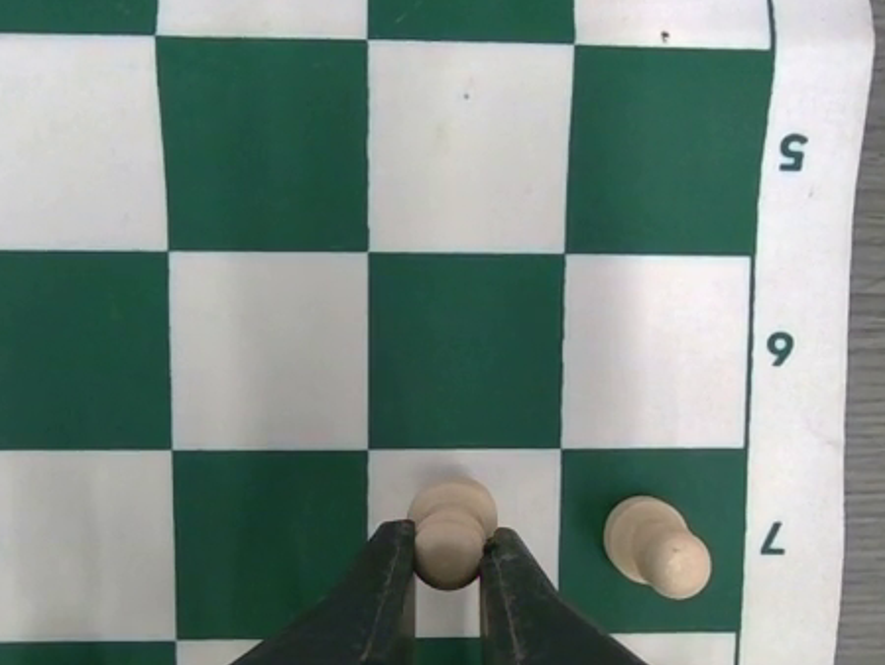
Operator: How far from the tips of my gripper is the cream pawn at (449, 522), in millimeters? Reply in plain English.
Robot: My estimate: 15 millimetres.
